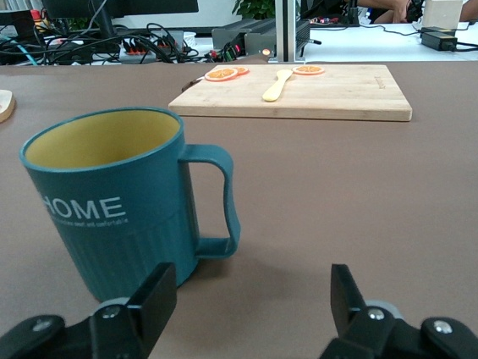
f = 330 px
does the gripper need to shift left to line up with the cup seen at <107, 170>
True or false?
True.
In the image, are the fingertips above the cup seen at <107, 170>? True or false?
False.
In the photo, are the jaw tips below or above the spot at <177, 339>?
Above.
